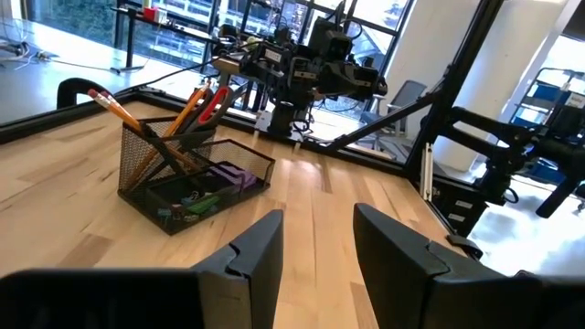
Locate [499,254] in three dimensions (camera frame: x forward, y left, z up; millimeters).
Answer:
(2054, -1438, -611)

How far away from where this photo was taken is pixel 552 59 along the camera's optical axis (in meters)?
3.426

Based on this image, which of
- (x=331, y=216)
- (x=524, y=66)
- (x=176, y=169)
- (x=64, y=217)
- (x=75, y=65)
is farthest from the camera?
(x=524, y=66)

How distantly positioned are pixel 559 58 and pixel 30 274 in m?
4.770

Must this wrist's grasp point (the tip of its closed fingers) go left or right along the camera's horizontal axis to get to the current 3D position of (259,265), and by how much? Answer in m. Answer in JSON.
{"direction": "left", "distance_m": 0.017}

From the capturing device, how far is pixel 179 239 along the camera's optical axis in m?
0.334

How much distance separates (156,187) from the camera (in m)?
0.369

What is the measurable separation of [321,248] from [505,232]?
265.9 cm

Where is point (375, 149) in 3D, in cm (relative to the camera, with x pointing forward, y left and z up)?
(83.5, -22.8, 5.0)

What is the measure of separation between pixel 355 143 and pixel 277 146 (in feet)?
0.794

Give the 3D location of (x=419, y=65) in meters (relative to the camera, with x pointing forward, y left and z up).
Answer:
(3.818, -1.617, 1.323)

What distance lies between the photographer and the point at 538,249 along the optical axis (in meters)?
2.268

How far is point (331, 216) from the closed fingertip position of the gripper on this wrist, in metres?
0.374

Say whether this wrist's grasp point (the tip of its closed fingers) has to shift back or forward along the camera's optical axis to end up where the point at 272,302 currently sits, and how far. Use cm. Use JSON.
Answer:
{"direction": "back", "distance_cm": 3.1}

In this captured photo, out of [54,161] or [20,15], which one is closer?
[54,161]

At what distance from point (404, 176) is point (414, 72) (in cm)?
357.1

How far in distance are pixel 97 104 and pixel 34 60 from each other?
142.87 inches

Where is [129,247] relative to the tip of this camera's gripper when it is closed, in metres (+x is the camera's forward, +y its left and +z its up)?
(0.195, 0.181, -0.064)

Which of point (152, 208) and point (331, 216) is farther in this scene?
point (331, 216)

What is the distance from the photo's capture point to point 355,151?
30.62 inches

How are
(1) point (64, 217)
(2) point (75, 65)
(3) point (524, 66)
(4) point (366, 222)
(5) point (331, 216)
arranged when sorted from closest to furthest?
(4) point (366, 222) → (1) point (64, 217) → (5) point (331, 216) → (2) point (75, 65) → (3) point (524, 66)

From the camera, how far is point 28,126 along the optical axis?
443 millimetres

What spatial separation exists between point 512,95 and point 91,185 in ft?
14.636

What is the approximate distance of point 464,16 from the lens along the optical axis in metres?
3.560

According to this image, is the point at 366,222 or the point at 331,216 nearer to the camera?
the point at 366,222

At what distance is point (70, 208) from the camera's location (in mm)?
329

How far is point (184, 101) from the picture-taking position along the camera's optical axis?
2.544ft
